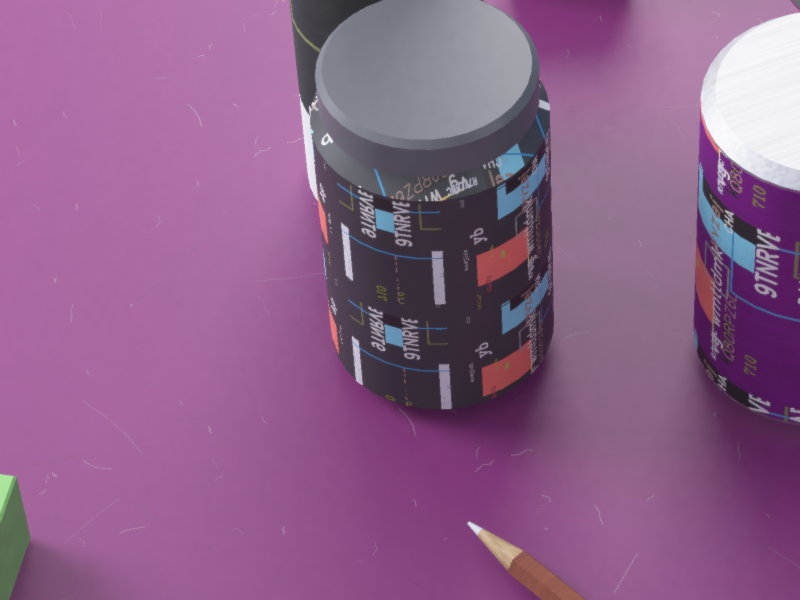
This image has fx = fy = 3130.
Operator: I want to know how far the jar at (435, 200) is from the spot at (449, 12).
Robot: Around 5.9 centimetres.
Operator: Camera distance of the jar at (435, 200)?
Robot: That's 88.4 centimetres.
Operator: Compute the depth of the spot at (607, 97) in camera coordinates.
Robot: Roughly 104.7 centimetres from the viewpoint.
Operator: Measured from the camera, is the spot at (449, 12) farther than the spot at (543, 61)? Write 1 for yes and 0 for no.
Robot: 0
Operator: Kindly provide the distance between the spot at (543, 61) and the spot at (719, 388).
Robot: The distance is about 15.8 centimetres.
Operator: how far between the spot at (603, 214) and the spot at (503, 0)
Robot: My estimate is 10.7 centimetres.
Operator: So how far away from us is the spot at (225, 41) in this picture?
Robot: 107.4 centimetres, roughly.
